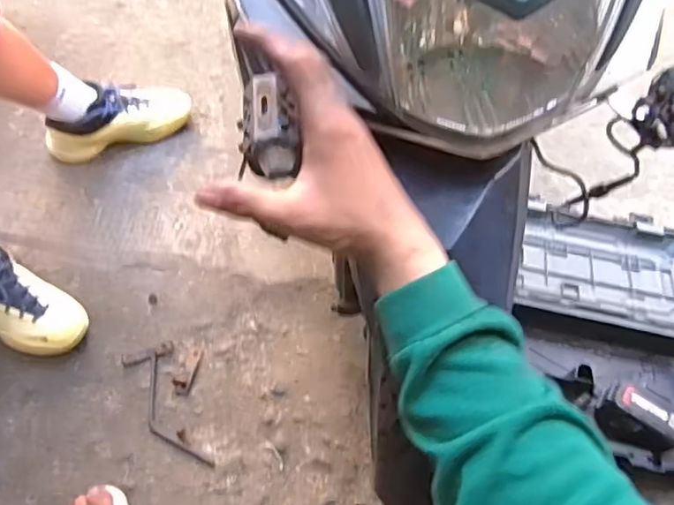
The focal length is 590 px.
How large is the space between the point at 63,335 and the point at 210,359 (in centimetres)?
23.2

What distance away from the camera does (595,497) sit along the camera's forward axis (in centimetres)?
31.1

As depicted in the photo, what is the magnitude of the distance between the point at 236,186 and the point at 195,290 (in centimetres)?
71.1

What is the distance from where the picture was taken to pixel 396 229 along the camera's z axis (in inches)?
13.98

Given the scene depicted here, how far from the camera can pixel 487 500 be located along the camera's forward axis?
33.0 cm

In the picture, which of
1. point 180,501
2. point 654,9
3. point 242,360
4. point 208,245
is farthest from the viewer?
point 654,9

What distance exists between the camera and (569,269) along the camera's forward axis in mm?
1050

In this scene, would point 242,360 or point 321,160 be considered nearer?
point 321,160

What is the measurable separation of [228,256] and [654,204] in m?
0.829

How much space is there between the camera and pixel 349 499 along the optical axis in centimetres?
85.6

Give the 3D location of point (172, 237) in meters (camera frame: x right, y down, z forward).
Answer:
(-0.304, -0.029, 1.089)

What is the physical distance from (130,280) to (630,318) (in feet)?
2.792

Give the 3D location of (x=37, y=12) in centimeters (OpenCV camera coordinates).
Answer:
(-71.9, -57.5, 141.2)

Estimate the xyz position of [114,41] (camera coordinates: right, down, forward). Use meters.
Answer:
(-0.522, -0.494, 1.380)

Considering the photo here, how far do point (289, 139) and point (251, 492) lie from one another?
651 mm

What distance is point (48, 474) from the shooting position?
0.849 m

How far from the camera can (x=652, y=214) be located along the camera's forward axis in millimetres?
1137

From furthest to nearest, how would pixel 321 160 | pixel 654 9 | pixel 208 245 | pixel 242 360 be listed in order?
pixel 654 9
pixel 208 245
pixel 242 360
pixel 321 160

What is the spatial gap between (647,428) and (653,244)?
411mm

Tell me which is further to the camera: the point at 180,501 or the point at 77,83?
the point at 77,83

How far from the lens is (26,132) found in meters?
1.184

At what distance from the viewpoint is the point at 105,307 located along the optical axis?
0.995 m

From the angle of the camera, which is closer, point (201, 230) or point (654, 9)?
point (201, 230)
